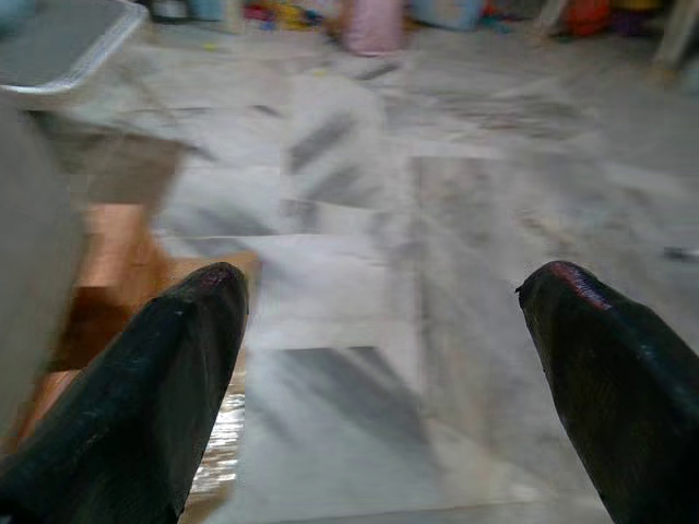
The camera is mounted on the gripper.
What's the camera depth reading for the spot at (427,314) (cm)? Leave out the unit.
100

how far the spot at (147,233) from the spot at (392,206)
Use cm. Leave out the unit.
61

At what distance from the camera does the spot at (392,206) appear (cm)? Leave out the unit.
121

